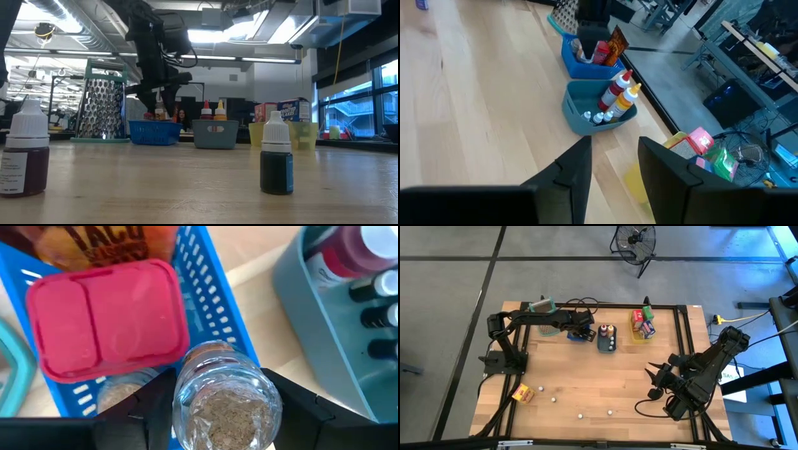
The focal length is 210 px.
- Which one is deeper in the image, the surface at <162, 335> or the surface at <320, 394>?
[1] the surface at <162, 335>
[2] the surface at <320, 394>
- [2] the surface at <320, 394>
- What distance separates the red-lidded box at <110, 315> from the surface at <320, 394>?
[1] 18.7 centimeters
[2] 29.9 centimeters
- [1] 18.7 centimeters
- How far off is the surface at <99, 353> from whoever took this picture?
[1] 9.2 centimeters
[2] 6.4 centimeters
[3] 4.5 centimeters
- [1] 9.2 centimeters
- Between the surface at <190, 401> and the orange taco packet at <107, 240>, what's the distance?
[1] 8.3 centimeters
[2] 4.2 centimeters
- [1] 8.3 centimeters
- Distance of the surface at <99, 353> relative to the surface at <46, 309>?
[1] 1.6 centimeters
[2] 2.8 centimeters
- [2] 2.8 centimeters
- How far is the orange taco packet at <107, 240> from where the picture was taken?
[1] 9.9 centimeters
[2] 6.9 centimeters
- [1] 9.9 centimeters
- What's the camera depth reading for the red-lidded box at <110, 315>?
[1] 15.5 centimeters
[2] 45.2 centimeters
[3] 26.5 centimeters
[4] 9.1 centimeters
- [4] 9.1 centimeters
- How far off is the surface at <53, 341> from whoever took this picture?
[1] 8.9 centimeters
[2] 14.6 centimeters
- [1] 8.9 centimeters
